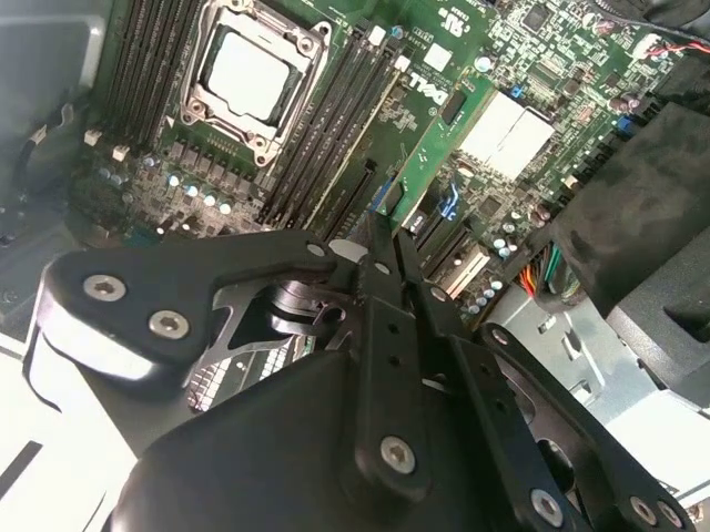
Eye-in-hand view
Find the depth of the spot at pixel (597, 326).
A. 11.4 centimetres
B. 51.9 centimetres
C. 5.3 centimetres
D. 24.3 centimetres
D
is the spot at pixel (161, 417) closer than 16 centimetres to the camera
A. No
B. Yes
B
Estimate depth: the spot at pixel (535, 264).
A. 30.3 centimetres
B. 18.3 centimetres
A
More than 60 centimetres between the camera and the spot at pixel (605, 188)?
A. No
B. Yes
A
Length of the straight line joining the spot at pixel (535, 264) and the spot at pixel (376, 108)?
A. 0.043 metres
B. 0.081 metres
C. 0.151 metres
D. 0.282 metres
C
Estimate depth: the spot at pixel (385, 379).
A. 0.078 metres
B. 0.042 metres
A
